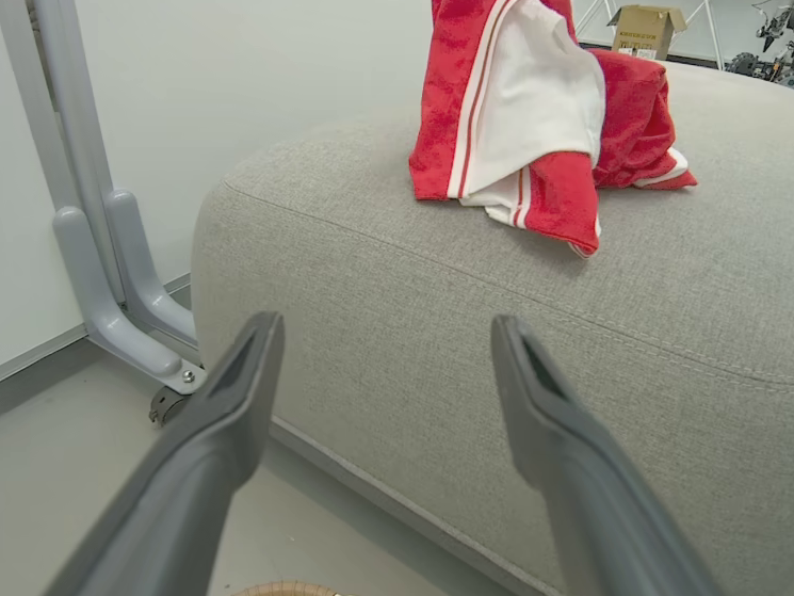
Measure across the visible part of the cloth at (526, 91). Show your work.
True size ≈ 18.1 cm
Edge pixels: (424, 81), (666, 105)
Size in pixels = √((666 - 424)² + (105 - 81)²) = 243 px
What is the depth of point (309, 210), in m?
0.43
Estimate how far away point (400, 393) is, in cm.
39.1
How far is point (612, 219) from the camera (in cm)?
37.3
